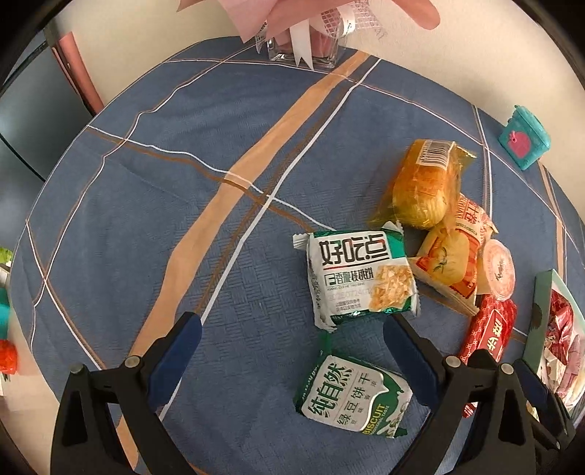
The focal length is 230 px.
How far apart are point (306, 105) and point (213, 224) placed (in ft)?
0.540

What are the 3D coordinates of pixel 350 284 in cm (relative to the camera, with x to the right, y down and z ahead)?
(3.3, 1.8, 12.1)

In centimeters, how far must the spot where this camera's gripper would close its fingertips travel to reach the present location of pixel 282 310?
1.0

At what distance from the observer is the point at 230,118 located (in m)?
0.201

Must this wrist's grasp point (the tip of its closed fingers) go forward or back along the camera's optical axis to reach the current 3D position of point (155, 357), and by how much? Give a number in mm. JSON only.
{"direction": "back", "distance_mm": 66}

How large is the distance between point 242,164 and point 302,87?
14.6cm

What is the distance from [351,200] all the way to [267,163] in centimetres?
7.5

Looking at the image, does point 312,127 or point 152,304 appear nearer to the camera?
point 152,304

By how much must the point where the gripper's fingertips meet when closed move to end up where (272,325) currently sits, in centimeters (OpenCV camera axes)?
(-1.2, 1.2, 0.5)

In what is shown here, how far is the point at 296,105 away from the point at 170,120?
15.1 centimetres

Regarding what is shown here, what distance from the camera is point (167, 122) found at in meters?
0.206

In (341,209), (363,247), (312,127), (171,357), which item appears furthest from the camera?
(312,127)

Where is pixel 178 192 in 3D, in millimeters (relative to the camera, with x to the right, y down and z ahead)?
(-95, -50, 169)

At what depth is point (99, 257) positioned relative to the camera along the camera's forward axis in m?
0.151

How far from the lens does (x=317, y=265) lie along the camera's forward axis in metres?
0.125

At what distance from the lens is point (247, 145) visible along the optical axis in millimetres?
185

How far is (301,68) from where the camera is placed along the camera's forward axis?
0.243m

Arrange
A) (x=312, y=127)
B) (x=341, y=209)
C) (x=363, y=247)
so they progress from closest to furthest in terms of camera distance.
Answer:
(x=363, y=247)
(x=341, y=209)
(x=312, y=127)

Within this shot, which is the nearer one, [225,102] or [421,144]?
[421,144]

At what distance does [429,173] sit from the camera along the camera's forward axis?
122mm

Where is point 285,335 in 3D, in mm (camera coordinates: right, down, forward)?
(-4, 53, 133)

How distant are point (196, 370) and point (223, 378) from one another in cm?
2.0

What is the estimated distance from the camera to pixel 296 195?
0.546ft

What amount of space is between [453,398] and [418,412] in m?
0.103

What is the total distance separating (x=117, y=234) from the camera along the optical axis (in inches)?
6.21

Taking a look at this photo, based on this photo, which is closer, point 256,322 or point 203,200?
point 256,322

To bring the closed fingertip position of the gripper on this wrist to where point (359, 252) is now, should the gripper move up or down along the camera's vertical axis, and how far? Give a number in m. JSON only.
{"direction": "up", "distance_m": 0.034}
